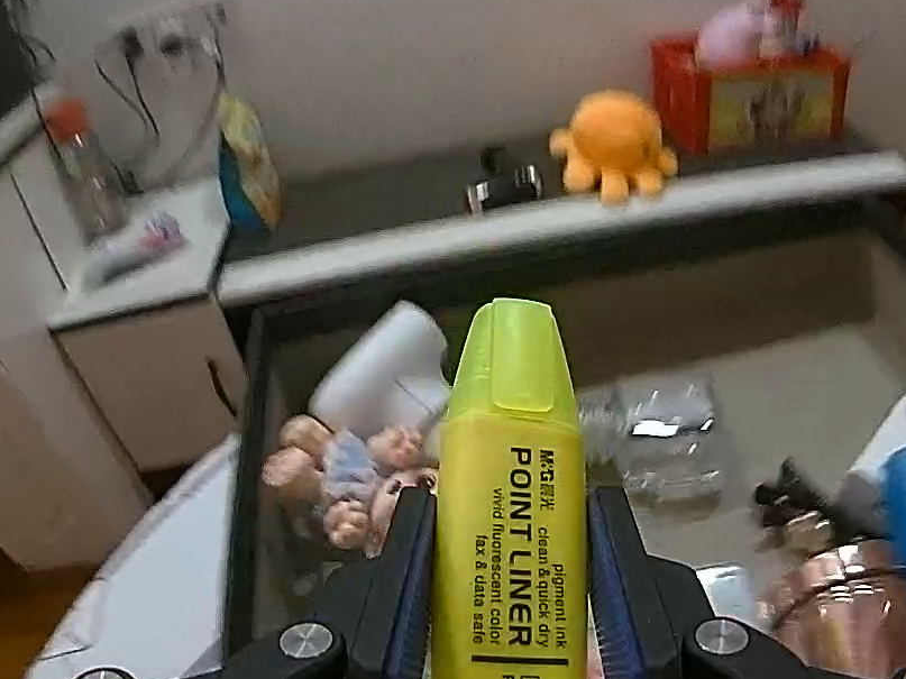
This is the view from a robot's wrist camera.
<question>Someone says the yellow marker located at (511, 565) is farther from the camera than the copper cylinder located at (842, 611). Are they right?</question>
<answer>no</answer>
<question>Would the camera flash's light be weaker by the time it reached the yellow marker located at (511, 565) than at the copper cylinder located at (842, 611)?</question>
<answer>no</answer>
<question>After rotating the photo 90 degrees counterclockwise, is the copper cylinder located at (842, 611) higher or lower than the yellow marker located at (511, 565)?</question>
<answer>higher</answer>
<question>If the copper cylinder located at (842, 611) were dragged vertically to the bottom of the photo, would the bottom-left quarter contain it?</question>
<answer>no</answer>
